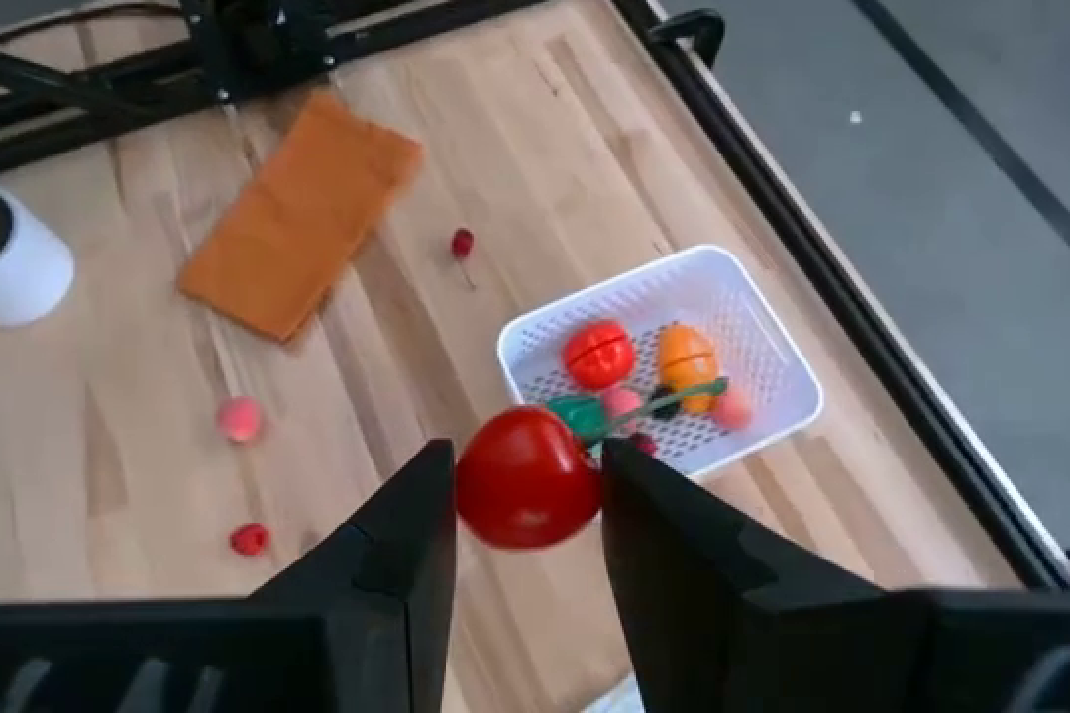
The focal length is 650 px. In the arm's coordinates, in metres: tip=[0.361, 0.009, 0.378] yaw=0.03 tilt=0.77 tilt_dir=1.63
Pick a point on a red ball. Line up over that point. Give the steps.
Red ball: pixel (526, 478)
Spot straight below the gripper: (537, 468)
Error right in the image: about -0.003 m
Error up in the image: about -0.004 m
Image right, in the arm's axes = (cos(yaw), sin(yaw)) = (cos(0.03), sin(0.03)) = (1.000, 0.030)
Image up, in the arm's axes = (-sin(yaw), cos(yaw)) = (-0.030, 1.000)
Move = error right * image right + error up * image up = -0.003 * (1.000, 0.030) + (-0.004) * (-0.030, 1.000) = (-0.003, -0.004) m
Target = tip + move = (0.361, 0.009) + (-0.003, -0.004) = (0.358, 0.005) m
Distance to move = sqrt((-0.003)^2 + (-0.004)^2) = 0.005 m
Lined up before the move (within 0.02 m)? 0.005 < 0.02, so yes
